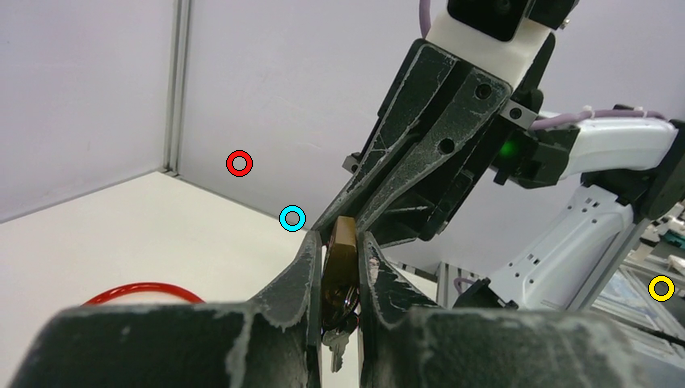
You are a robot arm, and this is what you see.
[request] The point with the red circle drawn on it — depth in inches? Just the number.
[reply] 34.0
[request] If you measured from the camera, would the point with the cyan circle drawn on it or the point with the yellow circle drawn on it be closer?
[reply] point with the cyan circle drawn on it
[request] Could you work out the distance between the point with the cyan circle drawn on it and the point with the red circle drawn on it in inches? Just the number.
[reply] 7.4
